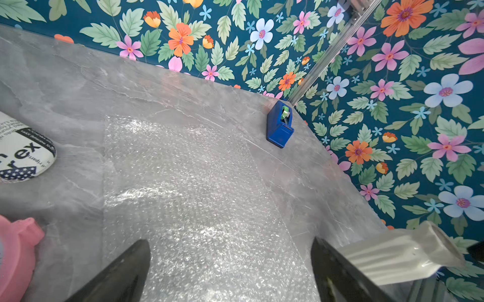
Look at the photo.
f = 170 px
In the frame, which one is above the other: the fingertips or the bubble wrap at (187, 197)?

the bubble wrap at (187, 197)

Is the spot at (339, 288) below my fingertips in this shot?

yes

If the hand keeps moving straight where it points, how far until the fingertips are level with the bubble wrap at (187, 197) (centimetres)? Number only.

15.7

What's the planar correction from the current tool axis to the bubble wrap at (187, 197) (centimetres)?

left by 7.9 and down by 10.3

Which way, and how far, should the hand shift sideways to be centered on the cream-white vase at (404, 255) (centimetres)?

right by 23.3

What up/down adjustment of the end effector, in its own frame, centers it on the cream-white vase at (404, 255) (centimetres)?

down by 13.5

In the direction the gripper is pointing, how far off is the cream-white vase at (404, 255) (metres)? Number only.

0.084

